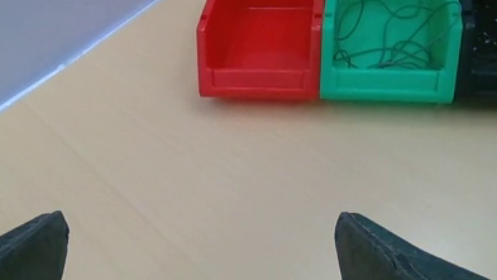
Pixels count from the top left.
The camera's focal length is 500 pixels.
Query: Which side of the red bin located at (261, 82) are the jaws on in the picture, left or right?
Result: left
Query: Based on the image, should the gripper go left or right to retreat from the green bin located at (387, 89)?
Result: left
